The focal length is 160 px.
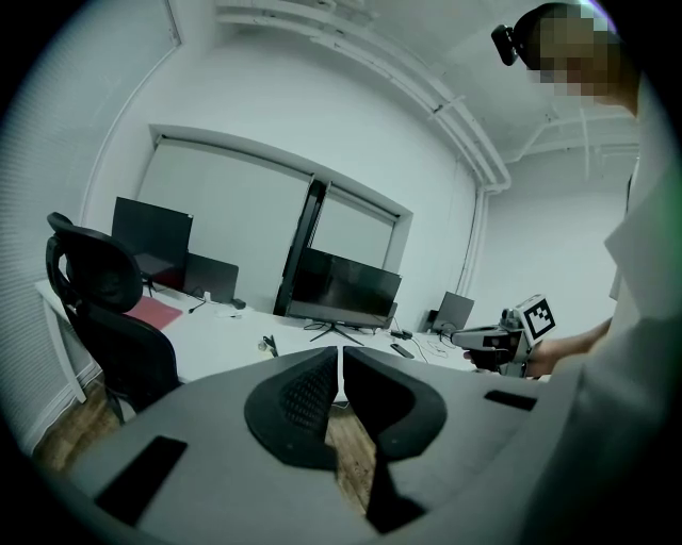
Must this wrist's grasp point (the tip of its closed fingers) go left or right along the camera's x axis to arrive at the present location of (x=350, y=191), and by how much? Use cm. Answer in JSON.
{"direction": "right", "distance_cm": 7.3}

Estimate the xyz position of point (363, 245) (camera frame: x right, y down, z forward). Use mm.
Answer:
(204, -208, 1354)

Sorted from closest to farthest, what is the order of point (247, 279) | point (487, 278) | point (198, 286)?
point (198, 286) < point (247, 279) < point (487, 278)

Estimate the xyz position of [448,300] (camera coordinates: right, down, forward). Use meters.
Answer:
(0.969, 0.280, 1.273)

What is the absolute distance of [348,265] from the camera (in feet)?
2.728

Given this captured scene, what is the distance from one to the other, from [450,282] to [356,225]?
50.41 inches

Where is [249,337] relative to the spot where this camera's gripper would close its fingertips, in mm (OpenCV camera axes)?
(-410, 253, 524)

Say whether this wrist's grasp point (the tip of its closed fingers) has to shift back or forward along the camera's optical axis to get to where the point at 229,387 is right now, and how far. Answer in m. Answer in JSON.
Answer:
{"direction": "back", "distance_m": 0.062}

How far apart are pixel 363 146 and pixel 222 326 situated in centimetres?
145.7

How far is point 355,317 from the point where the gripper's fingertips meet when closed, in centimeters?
84.2

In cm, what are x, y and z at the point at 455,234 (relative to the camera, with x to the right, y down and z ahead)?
(130.2, -39.5, 156.7)

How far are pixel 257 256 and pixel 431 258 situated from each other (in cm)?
149.8

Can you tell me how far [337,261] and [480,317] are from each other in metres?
2.001

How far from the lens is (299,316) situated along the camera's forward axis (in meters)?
0.812

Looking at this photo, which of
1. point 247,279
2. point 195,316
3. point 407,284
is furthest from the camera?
point 407,284

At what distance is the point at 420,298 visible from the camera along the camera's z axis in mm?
1450

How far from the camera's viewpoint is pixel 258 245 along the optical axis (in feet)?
3.323

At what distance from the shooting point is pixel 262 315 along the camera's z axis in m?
0.884

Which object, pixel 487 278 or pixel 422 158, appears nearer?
pixel 422 158

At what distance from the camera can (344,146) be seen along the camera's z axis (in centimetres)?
98.1

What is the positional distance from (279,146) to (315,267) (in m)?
0.811

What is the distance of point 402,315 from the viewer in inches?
54.41

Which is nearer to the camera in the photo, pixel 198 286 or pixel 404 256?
pixel 198 286

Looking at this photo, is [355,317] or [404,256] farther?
[404,256]

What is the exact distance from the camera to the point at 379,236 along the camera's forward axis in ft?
4.602

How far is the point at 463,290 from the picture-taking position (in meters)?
1.661

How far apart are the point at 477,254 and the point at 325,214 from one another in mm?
1947
